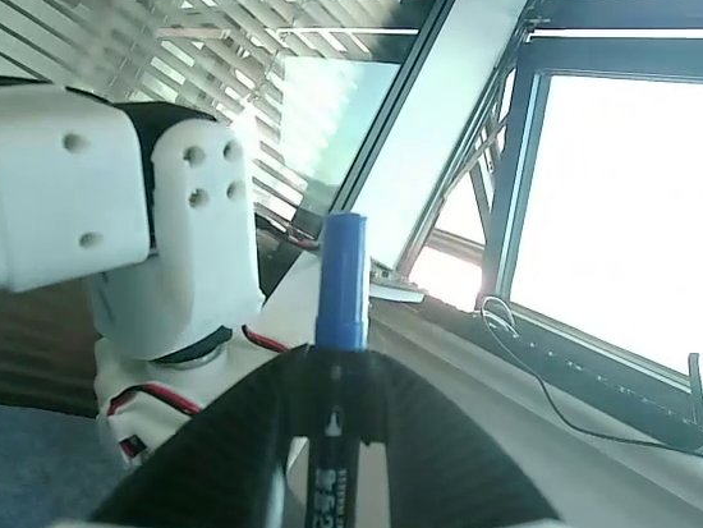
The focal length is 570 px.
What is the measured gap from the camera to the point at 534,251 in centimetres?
78.5

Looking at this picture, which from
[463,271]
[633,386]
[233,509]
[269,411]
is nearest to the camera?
[233,509]

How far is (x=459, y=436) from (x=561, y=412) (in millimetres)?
492

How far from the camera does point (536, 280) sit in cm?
77.4

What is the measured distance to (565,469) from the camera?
0.531m

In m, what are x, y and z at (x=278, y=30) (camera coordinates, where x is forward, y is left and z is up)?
(0.713, 0.091, 0.290)

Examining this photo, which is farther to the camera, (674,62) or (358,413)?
(674,62)

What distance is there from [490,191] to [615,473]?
0.464 m

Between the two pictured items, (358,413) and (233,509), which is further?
(358,413)

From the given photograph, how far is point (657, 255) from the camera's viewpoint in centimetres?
66.9

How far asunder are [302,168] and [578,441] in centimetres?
47.9

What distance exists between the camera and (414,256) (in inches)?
33.40

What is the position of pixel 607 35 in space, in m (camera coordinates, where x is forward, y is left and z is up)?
(0.726, -0.330, 0.295)

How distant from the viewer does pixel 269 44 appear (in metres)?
0.713

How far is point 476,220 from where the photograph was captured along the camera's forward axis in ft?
2.868

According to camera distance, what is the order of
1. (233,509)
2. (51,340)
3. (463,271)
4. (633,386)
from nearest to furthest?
(233,509)
(633,386)
(51,340)
(463,271)

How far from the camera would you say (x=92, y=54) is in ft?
1.991

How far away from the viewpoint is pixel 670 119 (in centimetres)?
68.3

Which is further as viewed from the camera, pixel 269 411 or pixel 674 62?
pixel 674 62

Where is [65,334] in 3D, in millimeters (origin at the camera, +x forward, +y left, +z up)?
(684, 329, -81)

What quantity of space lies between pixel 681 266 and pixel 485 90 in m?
0.363

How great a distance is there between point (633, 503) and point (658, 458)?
0.045 metres

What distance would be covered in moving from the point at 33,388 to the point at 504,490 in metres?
0.703
